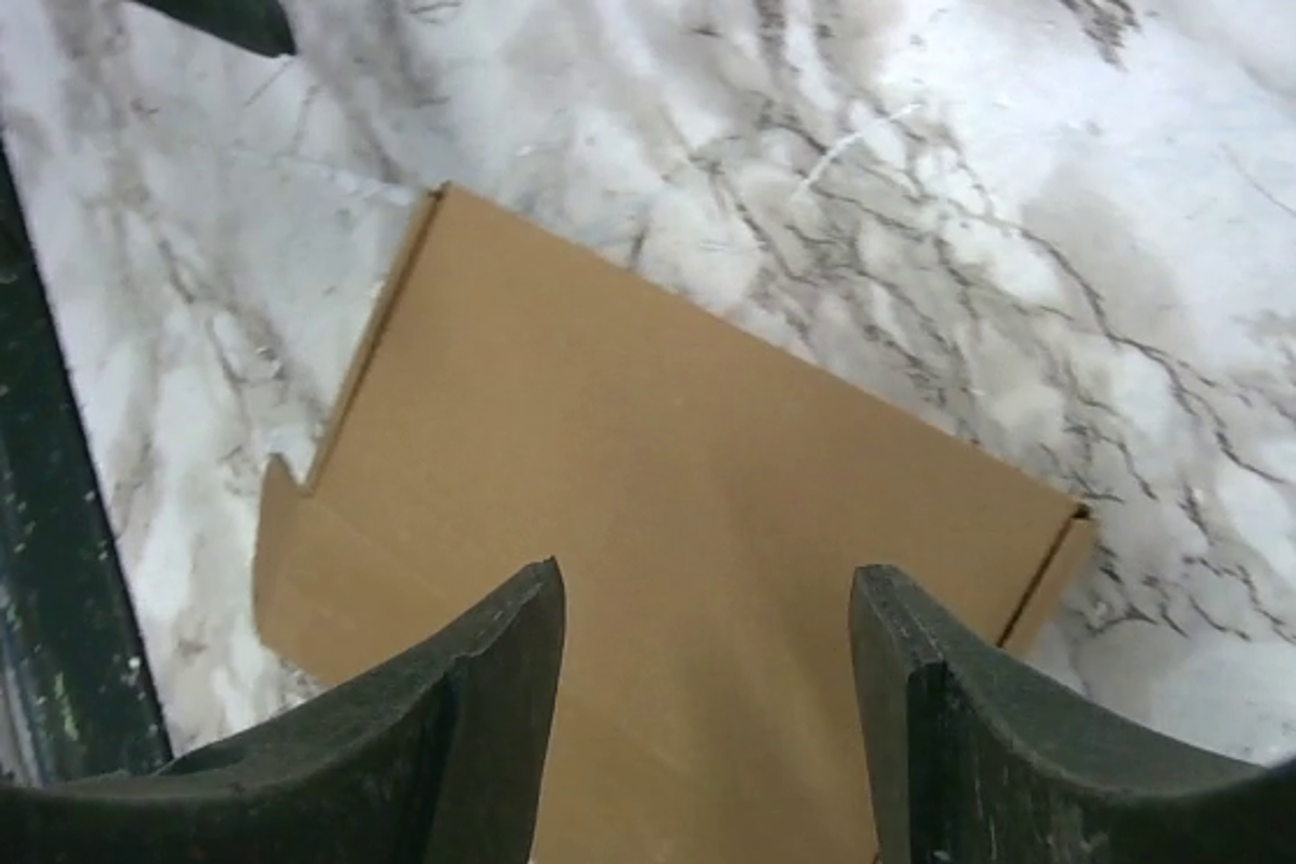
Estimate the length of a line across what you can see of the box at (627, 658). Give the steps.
Real size ≈ 12.9 cm
Edges: (537, 836), (783, 354)
Apparent size = sqrt((783 - 537)^2 + (836 - 354)^2) = 541 px
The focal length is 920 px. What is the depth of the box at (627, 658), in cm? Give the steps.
Distance = focal length * real size / apparent size = 920 * 12.9 / 541 = 21.9 cm
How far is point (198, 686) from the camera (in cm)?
32.8
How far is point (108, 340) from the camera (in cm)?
35.3
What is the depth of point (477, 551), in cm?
22.5
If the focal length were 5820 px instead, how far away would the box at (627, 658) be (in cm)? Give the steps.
Distance = focal length * real size / apparent size = 5820 * 12.9 / 541 = 138.8 cm
